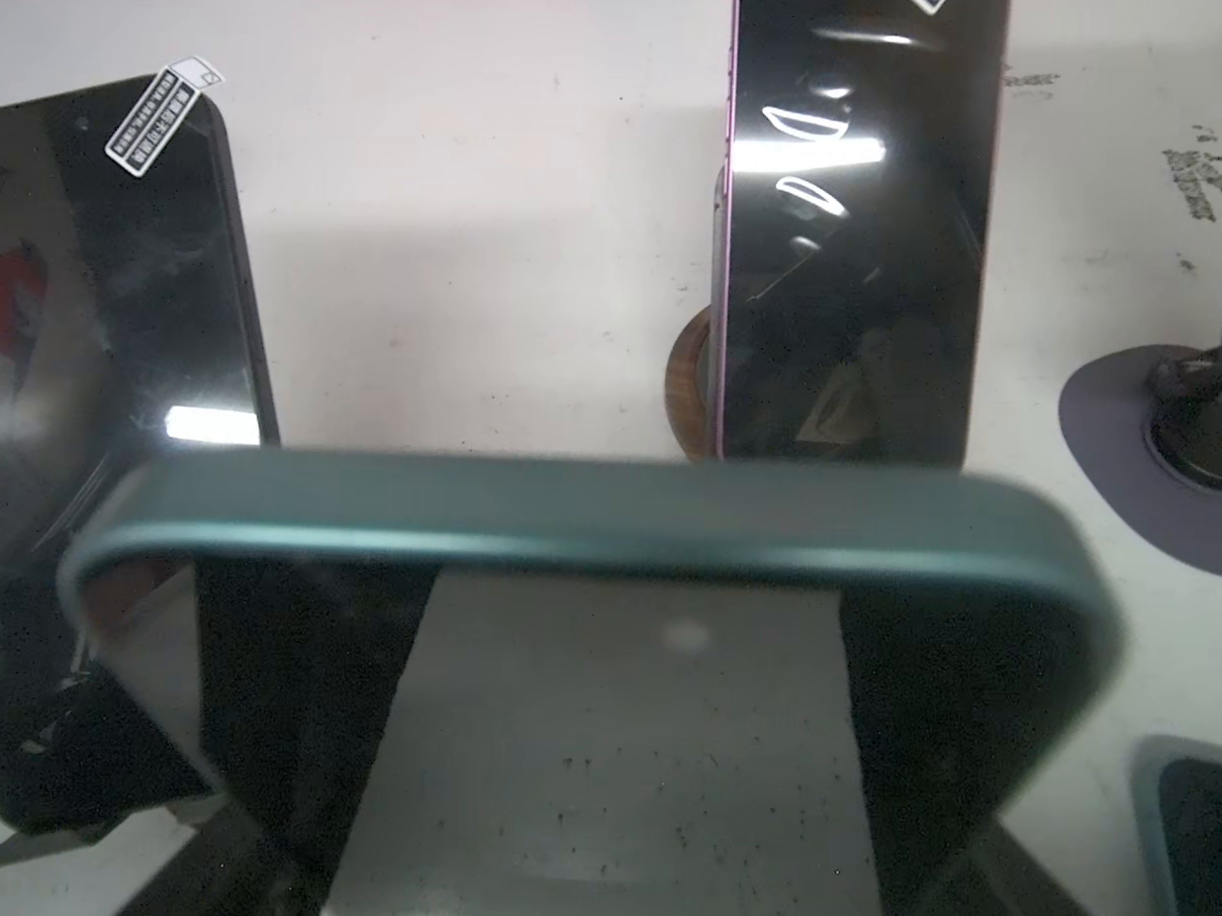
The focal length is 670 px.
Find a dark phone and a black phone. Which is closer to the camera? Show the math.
Dark phone: pixel (862, 103), depth ≈ 17.8 cm
Black phone: pixel (90, 350), depth ≈ 14.6 cm
Compare the depths: 14.6 < 17.8
Closer to the camera: black phone
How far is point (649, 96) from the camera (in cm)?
36.9
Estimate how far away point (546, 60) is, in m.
0.397
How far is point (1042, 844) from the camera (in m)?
0.171
